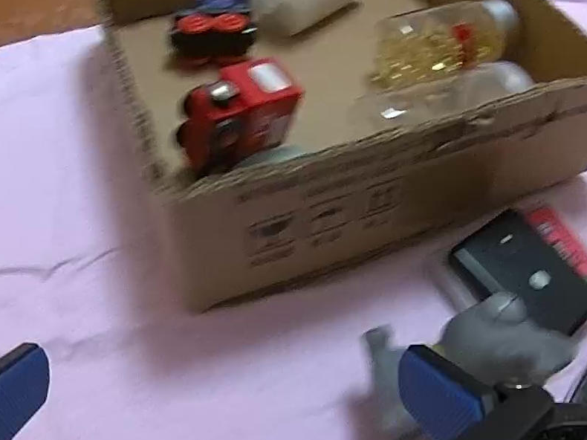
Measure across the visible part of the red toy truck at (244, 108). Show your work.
True size ≈ 6.0 cm
Edges: (176, 142), (295, 84)
Size in pixels = √((295 - 176)² + (142 - 84)²) = 132 px
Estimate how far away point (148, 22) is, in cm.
37.7
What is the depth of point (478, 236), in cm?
23.3
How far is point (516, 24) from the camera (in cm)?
28.9
